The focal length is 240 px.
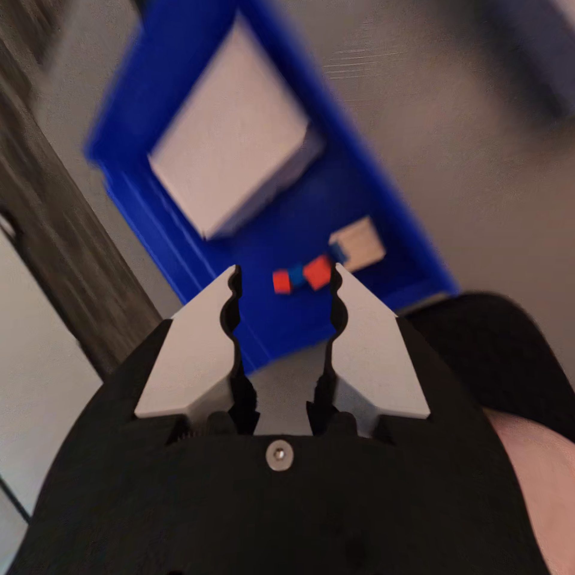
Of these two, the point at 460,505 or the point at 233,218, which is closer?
the point at 460,505

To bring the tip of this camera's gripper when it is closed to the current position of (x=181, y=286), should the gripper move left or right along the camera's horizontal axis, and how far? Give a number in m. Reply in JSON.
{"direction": "left", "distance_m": 0.109}

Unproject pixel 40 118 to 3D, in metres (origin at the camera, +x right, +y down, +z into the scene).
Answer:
(-0.407, -0.279, 0.397)

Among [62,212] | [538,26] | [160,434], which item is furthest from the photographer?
[62,212]

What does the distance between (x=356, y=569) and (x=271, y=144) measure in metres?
0.243

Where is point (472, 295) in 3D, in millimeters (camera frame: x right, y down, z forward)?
(175, 8, 229)

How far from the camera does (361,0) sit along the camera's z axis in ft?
0.662

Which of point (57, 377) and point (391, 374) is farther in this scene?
point (57, 377)

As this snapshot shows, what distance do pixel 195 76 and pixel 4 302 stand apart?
266.3 centimetres

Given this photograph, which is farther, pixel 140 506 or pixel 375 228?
pixel 375 228

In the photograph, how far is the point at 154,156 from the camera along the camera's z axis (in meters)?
0.262

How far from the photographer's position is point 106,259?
64.26 inches

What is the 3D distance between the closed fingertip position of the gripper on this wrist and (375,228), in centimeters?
13.9

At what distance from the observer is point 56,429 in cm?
178.0

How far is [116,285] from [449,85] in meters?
1.981

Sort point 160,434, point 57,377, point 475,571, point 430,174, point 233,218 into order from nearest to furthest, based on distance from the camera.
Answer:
point 475,571
point 160,434
point 430,174
point 233,218
point 57,377

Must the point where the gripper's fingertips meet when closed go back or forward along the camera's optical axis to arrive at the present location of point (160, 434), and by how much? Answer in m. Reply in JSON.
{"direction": "back", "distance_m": 0.095}

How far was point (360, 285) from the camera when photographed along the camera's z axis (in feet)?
0.365

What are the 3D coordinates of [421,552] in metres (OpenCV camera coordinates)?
(0.021, 0.042, 0.039)

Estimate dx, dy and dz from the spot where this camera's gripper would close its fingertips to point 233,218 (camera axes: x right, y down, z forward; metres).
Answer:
(-0.059, -0.062, 0.115)

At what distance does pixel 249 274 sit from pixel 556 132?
12.11 inches

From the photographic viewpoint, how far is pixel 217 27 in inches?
7.80

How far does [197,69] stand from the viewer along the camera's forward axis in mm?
221

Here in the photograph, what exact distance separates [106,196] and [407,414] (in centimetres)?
49.4

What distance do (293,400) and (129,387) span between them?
0.335 m

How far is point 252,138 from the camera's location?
21.6cm

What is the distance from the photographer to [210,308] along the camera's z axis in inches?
3.84
